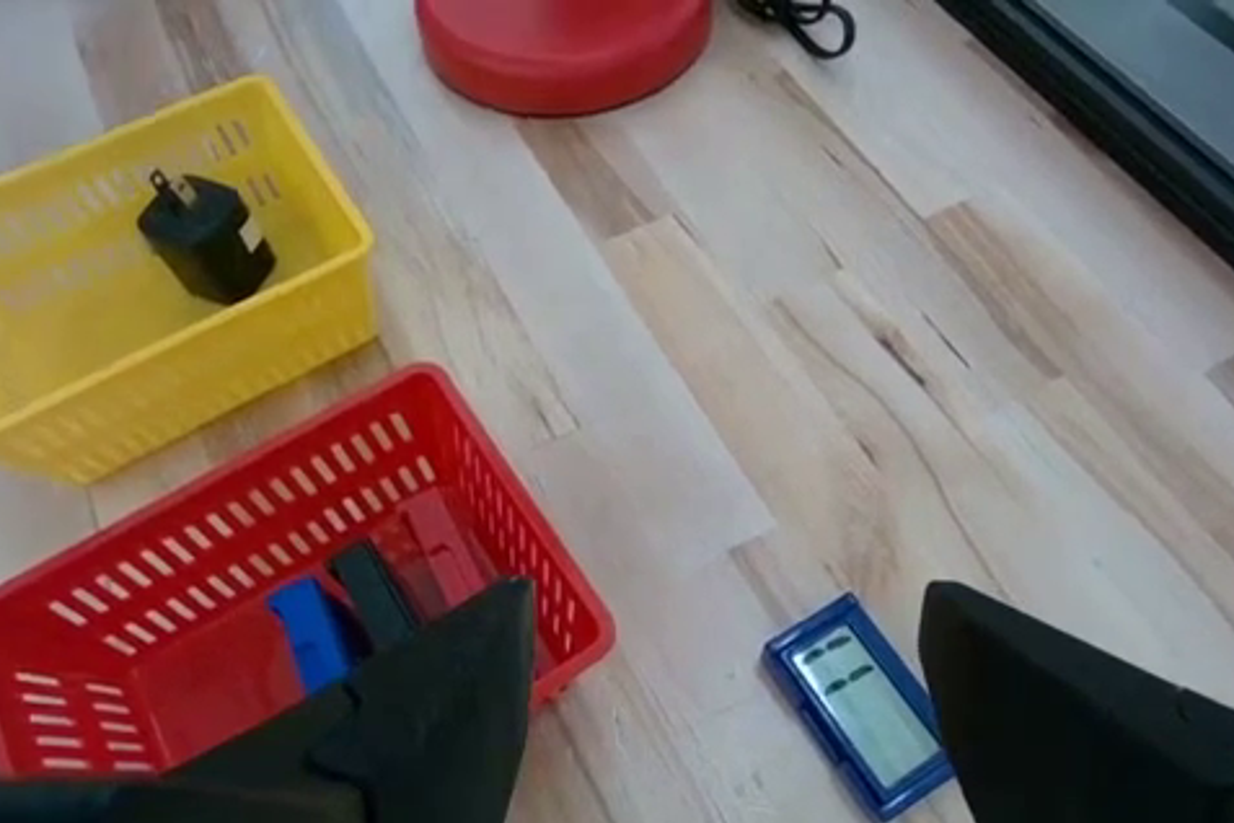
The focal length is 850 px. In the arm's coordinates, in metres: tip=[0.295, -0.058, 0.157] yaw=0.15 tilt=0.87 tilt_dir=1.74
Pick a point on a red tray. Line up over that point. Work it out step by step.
Red tray: at (84, 645)
Where the gripper would land: (703, 805)
Error right in the picture ≈ -0.192 m
Error up in the picture ≈ 0.042 m
Picture right, in the arm's axes = (cos(yaw), sin(yaw)) = (cos(0.15), sin(0.15)) = (0.989, 0.149)
Picture up, in the arm's axes = (-sin(yaw), cos(yaw)) = (-0.149, 0.989)
Move = error right × picture right + error up × picture up = -0.192 × (0.989, 0.149) + 0.042 × (-0.149, 0.989) = (-0.196, 0.013) m
New position = tip + move = (0.295, -0.058) + (-0.196, 0.013) = (0.099, -0.045) m
Length of the move = √((-0.196)² + 0.013²) = 0.196 m
Lined up before the move (within 0.02 m)? 0.196 ≥ 0.02, so no
